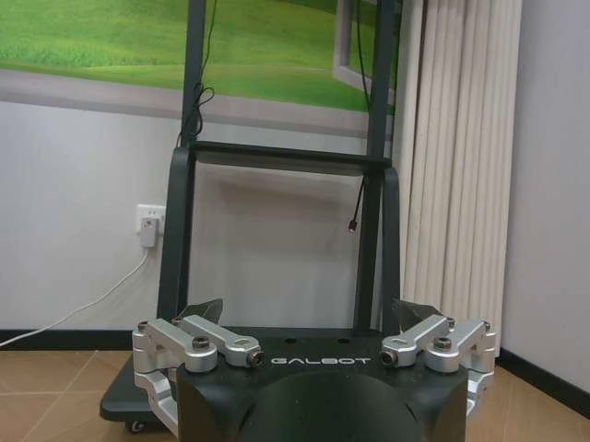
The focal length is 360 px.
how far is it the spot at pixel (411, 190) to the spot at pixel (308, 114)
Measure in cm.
I'd say 38.8 centimeters.
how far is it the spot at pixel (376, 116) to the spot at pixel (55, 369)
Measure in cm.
I'd say 108.7 centimeters.
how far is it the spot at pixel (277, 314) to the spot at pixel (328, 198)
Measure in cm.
I'd say 40.2 centimeters.
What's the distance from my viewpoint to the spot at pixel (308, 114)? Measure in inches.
About 44.0 inches.
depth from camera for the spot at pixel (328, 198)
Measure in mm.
Around 1150 millimeters.
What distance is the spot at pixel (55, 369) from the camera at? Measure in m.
It's roughly 0.920 meters from the lens.
